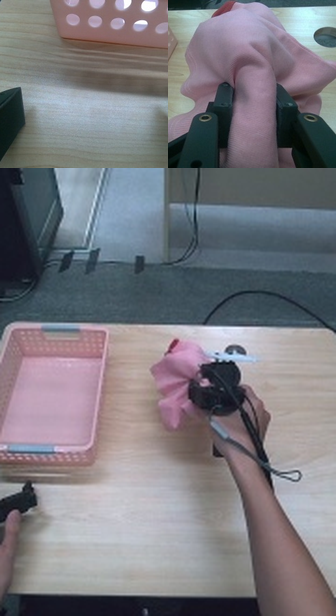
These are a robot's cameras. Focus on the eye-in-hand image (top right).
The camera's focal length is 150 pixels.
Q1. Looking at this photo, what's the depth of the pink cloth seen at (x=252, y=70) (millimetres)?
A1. About 82 mm.

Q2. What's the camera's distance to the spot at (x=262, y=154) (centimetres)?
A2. About 6.6 cm.

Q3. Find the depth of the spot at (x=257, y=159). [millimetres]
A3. About 66 mm.

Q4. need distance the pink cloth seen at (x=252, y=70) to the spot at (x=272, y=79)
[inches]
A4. About 0.4 in.

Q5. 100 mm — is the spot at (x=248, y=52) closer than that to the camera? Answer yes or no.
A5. Yes.

